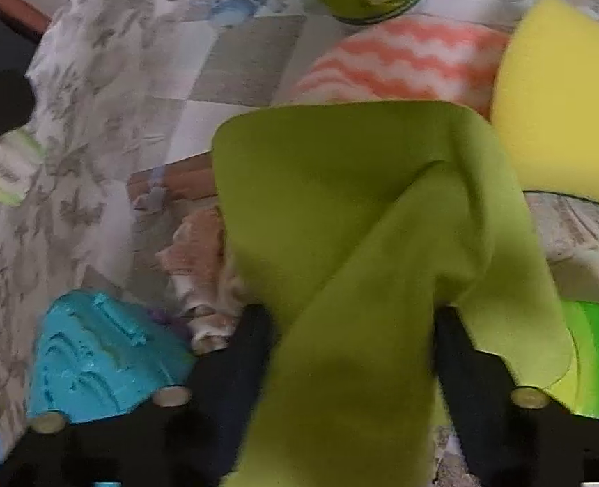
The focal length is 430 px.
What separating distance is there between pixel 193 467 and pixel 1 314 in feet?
1.320

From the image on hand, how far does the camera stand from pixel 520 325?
0.106m

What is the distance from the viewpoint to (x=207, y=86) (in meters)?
0.246

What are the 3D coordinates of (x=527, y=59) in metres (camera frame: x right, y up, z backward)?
(0.074, 0.060, -0.116)

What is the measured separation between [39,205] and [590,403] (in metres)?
0.408

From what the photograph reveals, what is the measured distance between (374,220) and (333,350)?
0.119ft

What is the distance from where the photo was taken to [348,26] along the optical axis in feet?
0.665

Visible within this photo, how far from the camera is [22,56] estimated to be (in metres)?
1.057

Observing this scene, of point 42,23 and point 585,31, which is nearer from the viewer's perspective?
point 585,31

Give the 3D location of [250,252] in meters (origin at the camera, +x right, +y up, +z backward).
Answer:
(-0.014, -0.003, -0.122)

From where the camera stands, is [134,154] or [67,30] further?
[67,30]

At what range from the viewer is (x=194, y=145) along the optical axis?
241mm

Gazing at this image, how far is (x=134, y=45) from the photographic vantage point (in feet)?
0.996

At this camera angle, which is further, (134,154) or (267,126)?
(134,154)

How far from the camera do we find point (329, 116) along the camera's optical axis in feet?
0.374

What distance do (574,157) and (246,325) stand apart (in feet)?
0.355

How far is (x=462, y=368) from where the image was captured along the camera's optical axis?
3.45 inches
